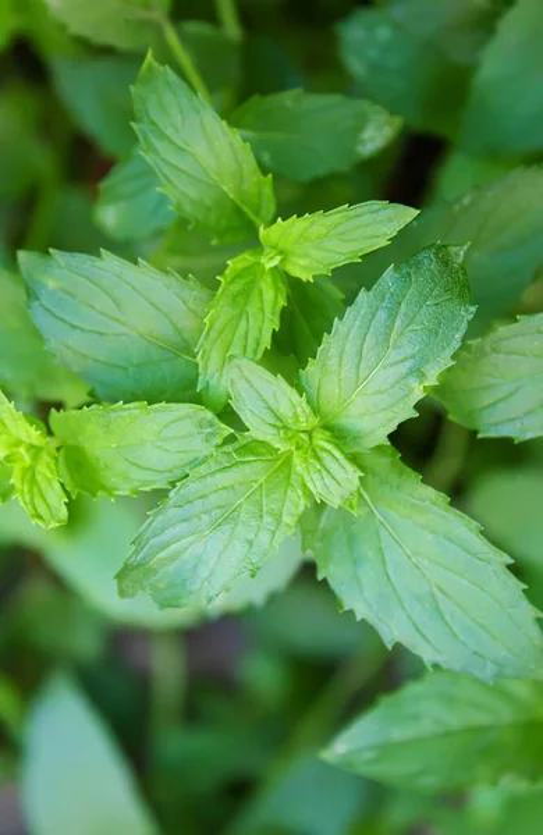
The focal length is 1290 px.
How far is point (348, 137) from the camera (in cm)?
29.2
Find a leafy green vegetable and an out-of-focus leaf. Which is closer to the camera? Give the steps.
Leafy green vegetable: pixel (390, 347), depth ~ 24.8 cm
Out-of-focus leaf: pixel (312, 132), depth ~ 29.0 cm
Compare the depths: 24.8 < 29.0
Answer: leafy green vegetable
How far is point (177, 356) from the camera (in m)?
0.266
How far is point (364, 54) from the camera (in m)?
0.327
